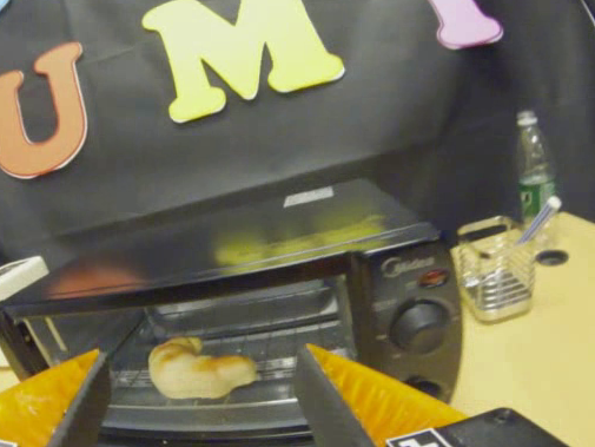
the spot at (259, 83) depth estimate (cm): 67.6
camera-to-spot at (1, 56) distance (cm): 63.2
the spot at (273, 158) depth (from camera) (cm): 69.6
Distance (the spot at (395, 440), the spot at (86, 367)) (cm): 11.2
camera range to the spot at (86, 367) (cm): 11.8
true distance the spot at (219, 192) to the spot at (400, 255) (cm): 54.1
the spot at (400, 255) compared to the spot at (219, 192), nearer: spot at (400, 255)
Distance (the spot at (273, 158), the spot at (259, 83)) (cm): 16.8
